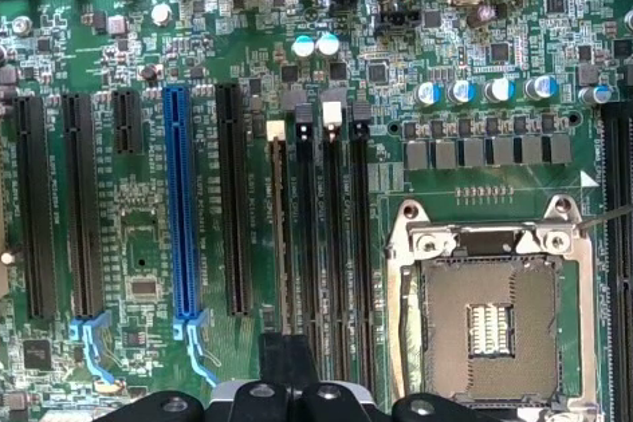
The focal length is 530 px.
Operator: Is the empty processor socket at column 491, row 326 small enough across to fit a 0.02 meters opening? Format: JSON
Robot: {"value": false}
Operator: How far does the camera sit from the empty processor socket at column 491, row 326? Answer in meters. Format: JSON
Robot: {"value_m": 0.202}
